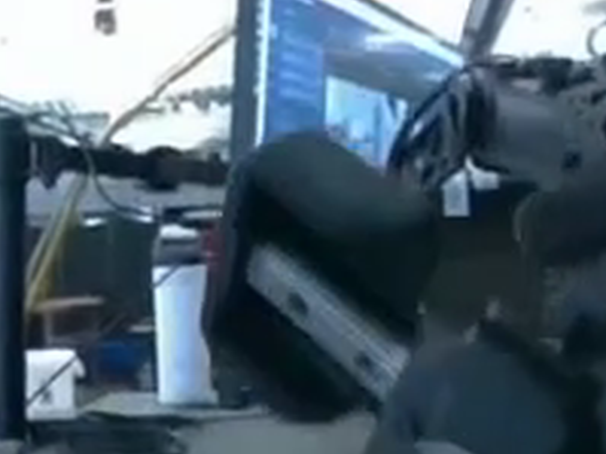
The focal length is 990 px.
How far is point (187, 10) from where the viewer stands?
4.886 metres

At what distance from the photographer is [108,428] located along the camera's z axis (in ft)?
3.673

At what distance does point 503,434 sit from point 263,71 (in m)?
0.739

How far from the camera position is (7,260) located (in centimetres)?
111.0

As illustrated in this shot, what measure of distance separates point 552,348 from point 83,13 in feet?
16.383

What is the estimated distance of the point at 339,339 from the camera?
21.3cm

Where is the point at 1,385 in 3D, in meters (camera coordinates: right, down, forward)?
(-0.350, 0.183, 1.098)

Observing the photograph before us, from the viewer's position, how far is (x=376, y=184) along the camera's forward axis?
20.4 cm

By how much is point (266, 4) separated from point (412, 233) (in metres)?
0.724

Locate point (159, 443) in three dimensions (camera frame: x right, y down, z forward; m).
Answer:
(-0.158, 0.238, 1.063)

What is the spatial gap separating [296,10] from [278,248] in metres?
0.757

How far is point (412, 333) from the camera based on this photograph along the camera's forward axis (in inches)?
8.25

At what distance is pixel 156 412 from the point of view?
1.242m

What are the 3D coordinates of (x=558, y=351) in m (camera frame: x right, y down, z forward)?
(0.043, 0.022, 0.179)

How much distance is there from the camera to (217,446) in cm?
108.2

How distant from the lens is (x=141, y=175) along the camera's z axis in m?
1.193
